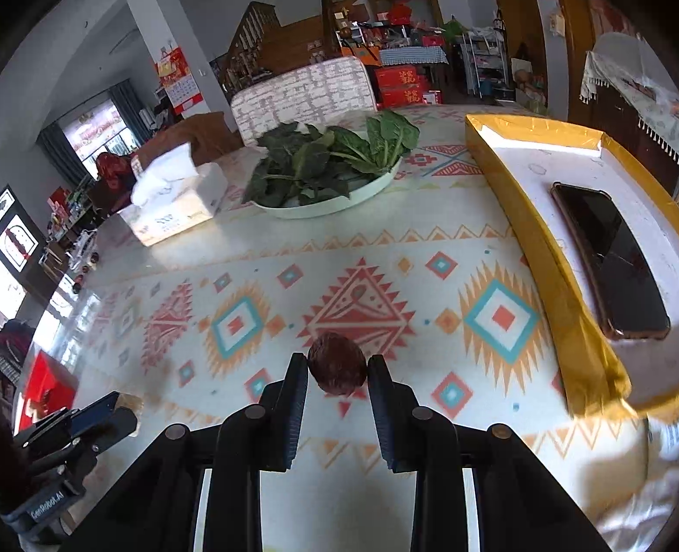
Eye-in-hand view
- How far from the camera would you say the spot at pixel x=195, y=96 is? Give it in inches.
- ~70.2 in
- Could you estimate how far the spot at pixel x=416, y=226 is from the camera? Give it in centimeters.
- ~20.5 cm
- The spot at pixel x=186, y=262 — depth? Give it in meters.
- ~0.272 m
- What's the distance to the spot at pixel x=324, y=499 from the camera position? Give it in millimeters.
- ~98 mm
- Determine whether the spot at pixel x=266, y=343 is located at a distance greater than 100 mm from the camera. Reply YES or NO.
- YES
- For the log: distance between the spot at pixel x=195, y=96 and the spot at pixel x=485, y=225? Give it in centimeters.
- ~269.5 cm
